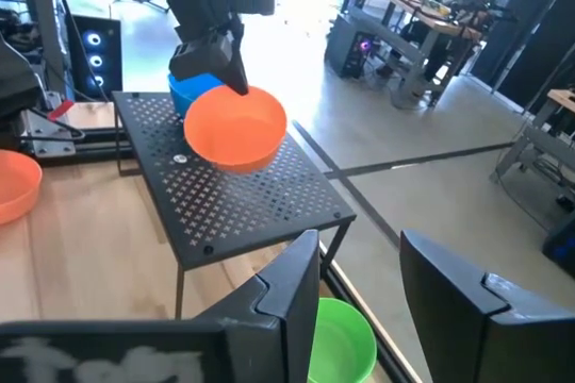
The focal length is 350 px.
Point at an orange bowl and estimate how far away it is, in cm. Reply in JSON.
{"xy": [235, 123], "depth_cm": 44.9}
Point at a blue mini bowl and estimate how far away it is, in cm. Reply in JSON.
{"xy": [189, 88], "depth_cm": 48.9}
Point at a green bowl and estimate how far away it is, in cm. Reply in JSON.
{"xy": [344, 344], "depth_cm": 48.5}
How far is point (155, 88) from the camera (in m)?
2.306
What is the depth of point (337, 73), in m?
3.715
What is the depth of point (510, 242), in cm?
236.7
